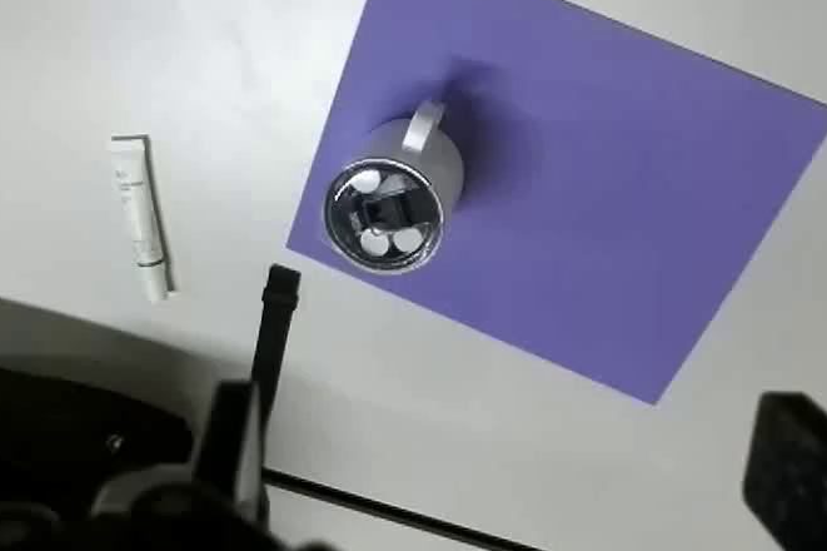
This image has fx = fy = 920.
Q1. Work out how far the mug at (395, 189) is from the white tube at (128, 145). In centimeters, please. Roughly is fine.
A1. roughly 26cm

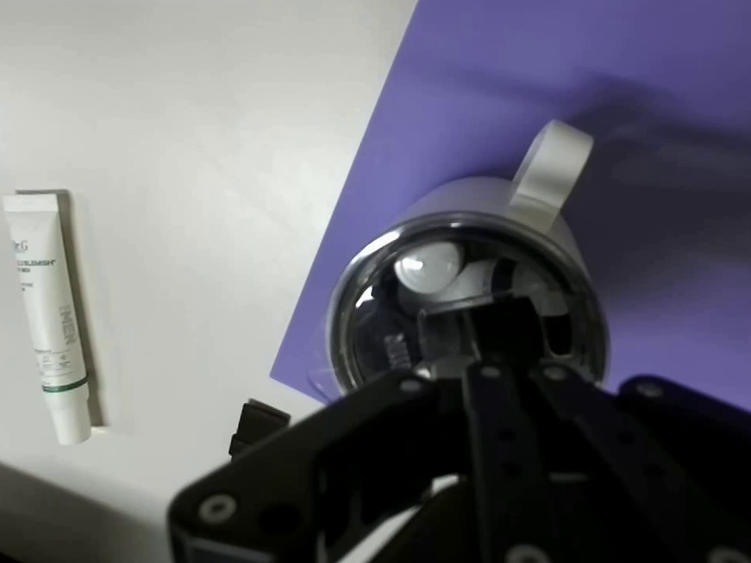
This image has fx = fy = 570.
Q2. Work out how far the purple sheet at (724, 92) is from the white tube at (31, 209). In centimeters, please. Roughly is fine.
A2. roughly 33cm

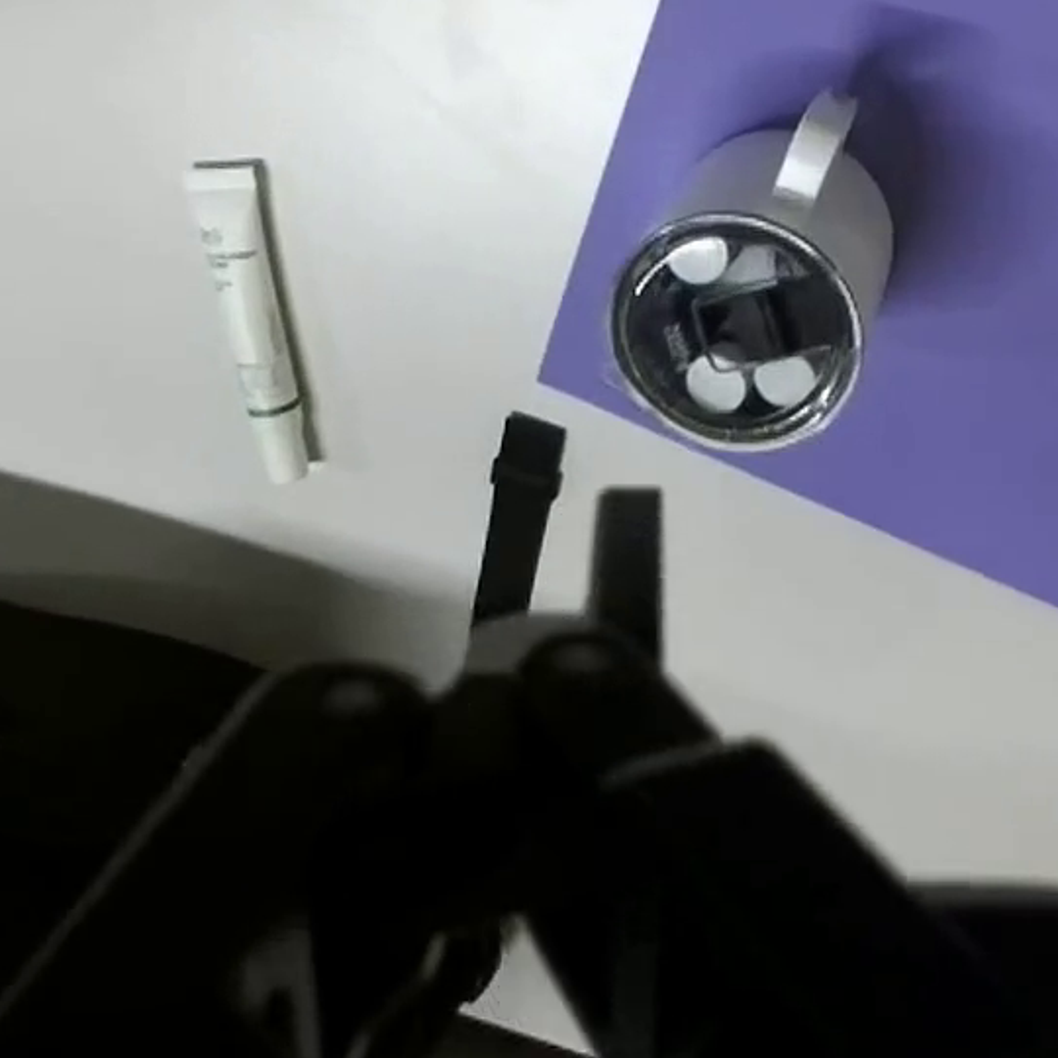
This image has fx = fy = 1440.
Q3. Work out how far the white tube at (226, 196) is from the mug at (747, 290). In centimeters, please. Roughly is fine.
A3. roughly 25cm

